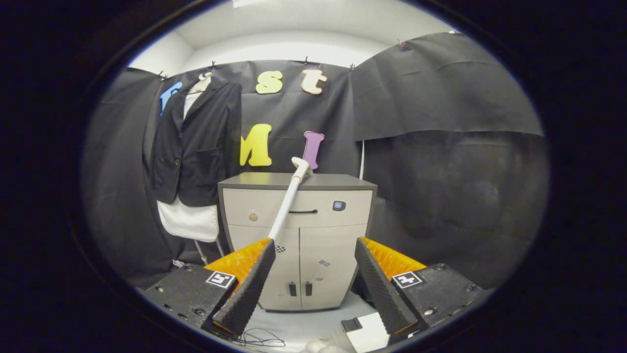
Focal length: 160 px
**Question:** depth from camera for the point at x=219, y=90
(in inches) Number only.
**Answer:** 18.9

**Question:** what is distance of the grey cabinet at x=313, y=255 to the camera
(in inches) Number only.
**Answer:** 20.7

**Question:** Range to the white shirt at x=188, y=220, in inches? Number only.
**Answer:** 17.5

**Question:** is the point at x=398, y=159 behind the dark handle at x=302, y=212 depth-wise
**Answer:** Yes

**Question:** Determine the distance from the black jacket at x=196, y=142 to the garment steamer at x=289, y=196. (in inches) Number only.
**Answer:** 17.5

**Question:** Which is the more faraway one, the black jacket at x=196, y=142 or the point at x=395, y=258?
**Answer:** black jacket at x=196, y=142

